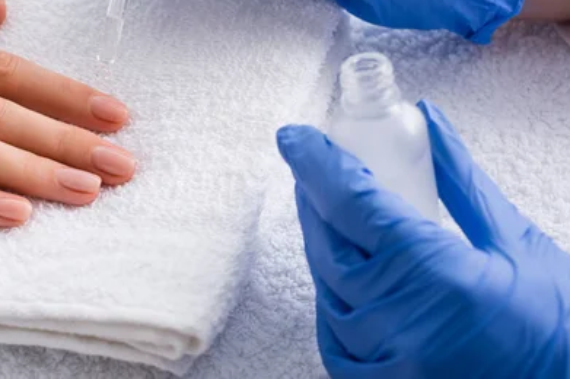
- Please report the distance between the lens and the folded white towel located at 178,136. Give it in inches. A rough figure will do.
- 21in
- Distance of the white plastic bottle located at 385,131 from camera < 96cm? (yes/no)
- yes
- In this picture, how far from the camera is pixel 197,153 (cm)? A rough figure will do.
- 54cm
